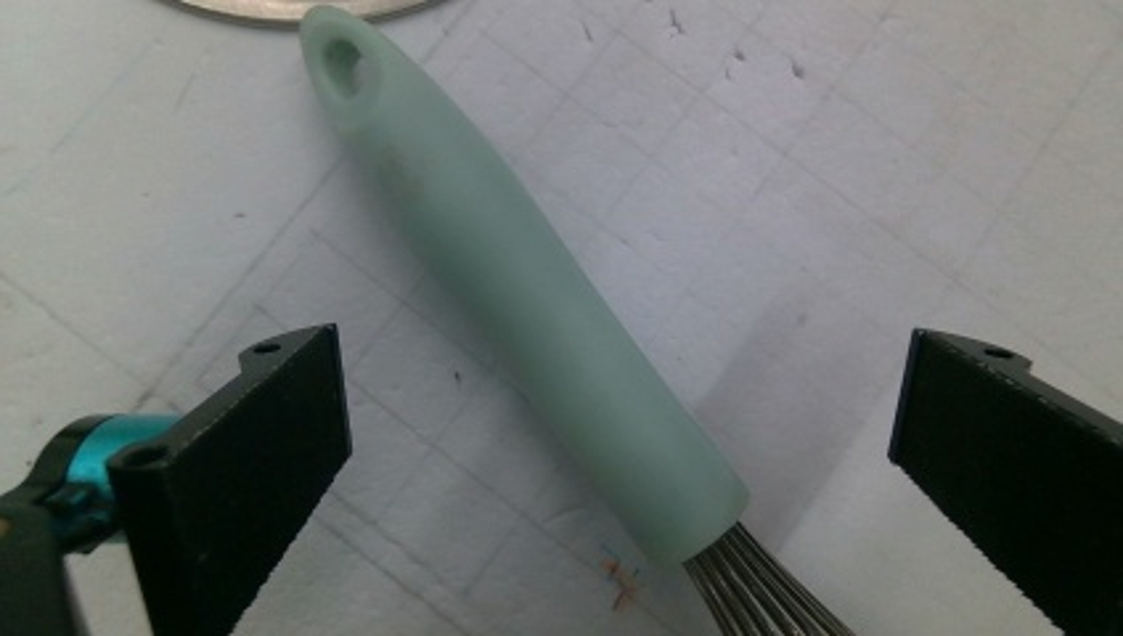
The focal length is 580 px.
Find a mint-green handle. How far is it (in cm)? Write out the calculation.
Position in the image: (472, 226)
Opposite edges: (468, 309), (557, 242)
Apparent size = √((557 − 468)² + (309 − 242)²) = 111 px
Actual size ≈ 2.1 cm
Distance = focal length × actual size / apparent size = 580 × 2.1 / 111 = 11.0 cm
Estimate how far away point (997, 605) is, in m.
0.121
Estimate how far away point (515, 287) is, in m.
0.104
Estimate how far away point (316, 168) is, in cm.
12.5
